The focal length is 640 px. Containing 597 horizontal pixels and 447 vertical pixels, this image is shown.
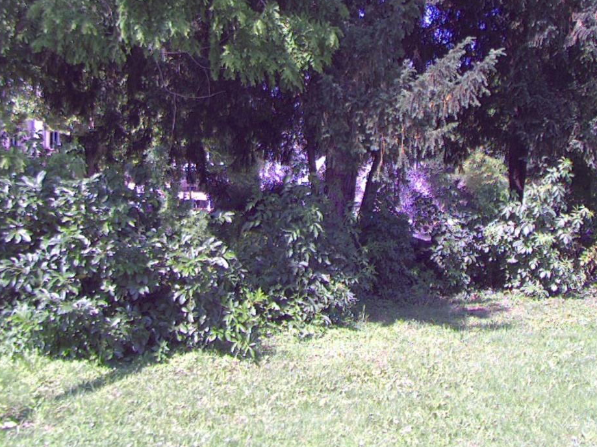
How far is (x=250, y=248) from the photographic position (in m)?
7.28

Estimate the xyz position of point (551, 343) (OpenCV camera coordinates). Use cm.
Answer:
(247, 114, 648)

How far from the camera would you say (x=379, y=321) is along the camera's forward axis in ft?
23.7

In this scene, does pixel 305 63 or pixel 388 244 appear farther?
pixel 388 244

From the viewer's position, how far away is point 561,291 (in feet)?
32.8

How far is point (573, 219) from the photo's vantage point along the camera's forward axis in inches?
386

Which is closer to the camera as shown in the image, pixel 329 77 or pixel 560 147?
pixel 329 77

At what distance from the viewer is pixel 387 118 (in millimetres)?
5888

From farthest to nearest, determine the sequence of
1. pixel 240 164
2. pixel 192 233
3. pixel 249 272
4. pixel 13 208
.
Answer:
pixel 240 164 > pixel 249 272 > pixel 192 233 > pixel 13 208

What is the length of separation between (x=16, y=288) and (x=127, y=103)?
24.1 feet

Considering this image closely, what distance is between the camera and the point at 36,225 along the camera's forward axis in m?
5.13

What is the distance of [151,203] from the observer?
6410 mm

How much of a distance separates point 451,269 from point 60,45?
714 cm

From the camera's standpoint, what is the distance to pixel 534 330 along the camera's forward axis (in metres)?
7.14

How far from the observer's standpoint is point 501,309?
28.0ft

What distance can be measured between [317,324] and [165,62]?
3.83 metres

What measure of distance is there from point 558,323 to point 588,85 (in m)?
3.71

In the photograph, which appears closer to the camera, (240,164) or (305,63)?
(305,63)

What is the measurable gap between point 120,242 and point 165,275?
1.54 feet

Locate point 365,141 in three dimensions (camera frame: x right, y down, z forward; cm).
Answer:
(65, -78, 630)

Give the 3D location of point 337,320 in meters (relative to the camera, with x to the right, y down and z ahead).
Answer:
(0.42, 1.02, 7.04)

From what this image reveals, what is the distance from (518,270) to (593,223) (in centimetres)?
152

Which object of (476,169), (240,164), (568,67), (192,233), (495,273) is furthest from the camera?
(476,169)
